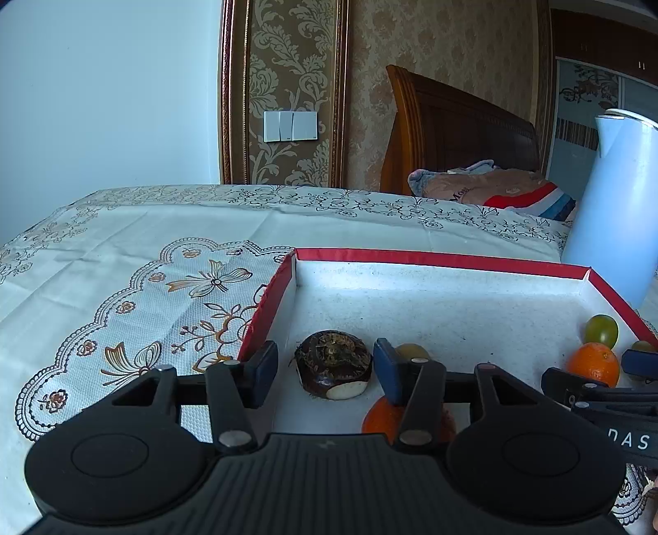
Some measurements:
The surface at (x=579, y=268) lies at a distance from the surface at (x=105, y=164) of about 40 inches.
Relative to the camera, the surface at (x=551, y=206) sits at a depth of 48 inches.
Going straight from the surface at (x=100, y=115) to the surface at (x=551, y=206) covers 73 inches.
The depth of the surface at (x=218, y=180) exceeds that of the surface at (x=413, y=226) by 15 inches.
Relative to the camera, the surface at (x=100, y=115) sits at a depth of 23 inches.
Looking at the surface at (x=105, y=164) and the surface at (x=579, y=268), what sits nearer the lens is the surface at (x=579, y=268).
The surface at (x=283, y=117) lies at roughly 31 inches from the camera.
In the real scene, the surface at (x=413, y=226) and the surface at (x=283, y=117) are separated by 24 inches, point to point.
